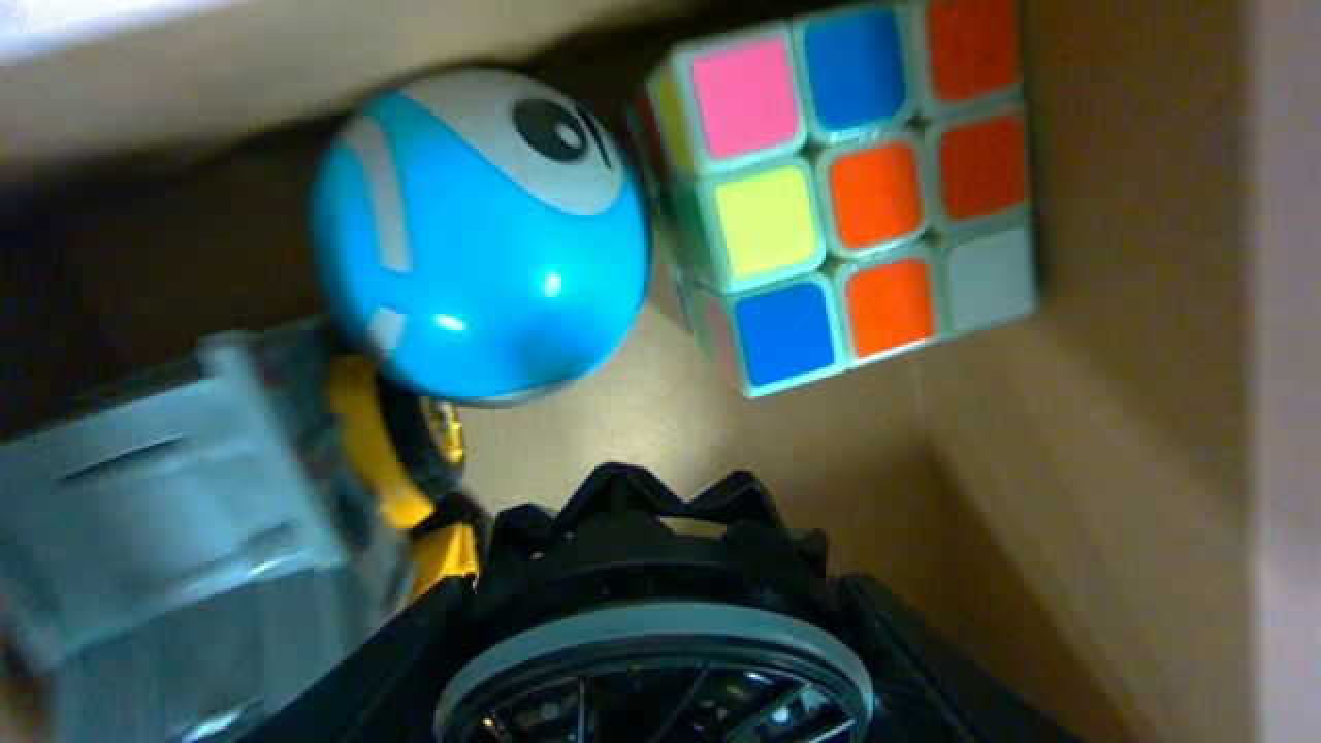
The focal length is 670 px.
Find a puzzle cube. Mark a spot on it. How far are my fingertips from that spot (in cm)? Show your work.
Where the fingertips would meet: at (656, 610), depth ≈ 9.5 cm
Puzzle cube: at (772, 322), depth ≈ 11.1 cm
Forward = object depth − fingertip depth = 11.1 − 9.5 = 1.6 cm
Right of the fingertips ≈ 1.9 cm
Down from the fingertips ≈ -4.2 cm
Total distance = √(forward² + right² + down²) = √(1.6² + 1.9² + (-4.2)²) = 4.9 cm
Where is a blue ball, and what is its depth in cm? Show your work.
Location: (484, 256)
Edge pixels: (419, 80), (540, 394)
Apparent size = √((540 − 419)² + (394 − 80)²) = 337 px
Physical size ≈ 5.4 cm
Depth = focal length × physical size ÷ apparent size = 670 × 5.4 ÷ 337 = 10.7 cm
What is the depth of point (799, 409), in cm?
18.0
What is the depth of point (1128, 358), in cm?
10.6
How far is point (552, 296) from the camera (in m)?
0.108
